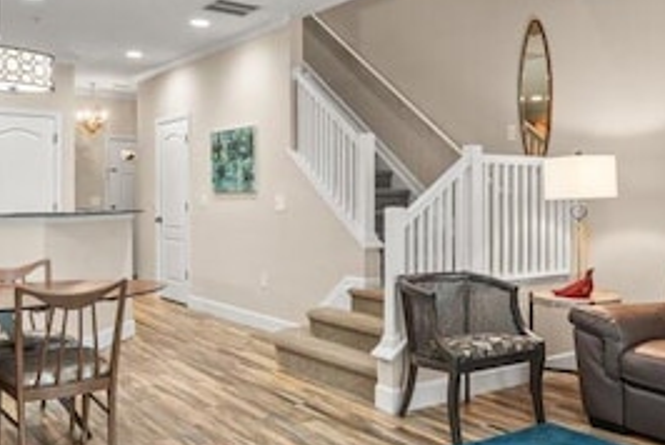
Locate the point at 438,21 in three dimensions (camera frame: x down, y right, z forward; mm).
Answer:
(-1836, 971, 6547)

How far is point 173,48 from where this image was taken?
7.66m

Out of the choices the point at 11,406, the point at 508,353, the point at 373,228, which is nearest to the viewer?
the point at 508,353

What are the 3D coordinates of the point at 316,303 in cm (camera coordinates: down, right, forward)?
(67, -13, 618)

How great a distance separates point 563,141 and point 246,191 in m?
3.10

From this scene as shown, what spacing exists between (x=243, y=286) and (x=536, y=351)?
12.4 feet

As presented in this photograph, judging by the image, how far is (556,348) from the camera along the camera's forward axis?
5348 mm

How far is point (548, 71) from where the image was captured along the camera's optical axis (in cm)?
544

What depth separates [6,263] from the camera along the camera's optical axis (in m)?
5.43

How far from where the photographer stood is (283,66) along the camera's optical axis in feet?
21.3

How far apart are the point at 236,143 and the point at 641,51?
3.88 meters

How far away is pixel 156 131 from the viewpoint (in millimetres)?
8862

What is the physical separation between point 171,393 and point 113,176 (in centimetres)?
637

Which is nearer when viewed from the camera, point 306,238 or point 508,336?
point 508,336

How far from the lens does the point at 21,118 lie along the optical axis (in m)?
7.84

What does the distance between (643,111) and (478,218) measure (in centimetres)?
137

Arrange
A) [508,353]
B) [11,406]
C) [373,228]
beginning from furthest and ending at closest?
[373,228], [11,406], [508,353]

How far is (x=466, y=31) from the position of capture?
6.25 metres

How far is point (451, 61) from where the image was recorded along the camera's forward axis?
6.42m

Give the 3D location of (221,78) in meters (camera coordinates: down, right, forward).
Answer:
(-1.49, -1.14, 7.52)

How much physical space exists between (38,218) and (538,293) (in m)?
3.57

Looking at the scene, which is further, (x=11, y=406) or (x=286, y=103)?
(x=286, y=103)

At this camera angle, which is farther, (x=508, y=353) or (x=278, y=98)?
(x=278, y=98)
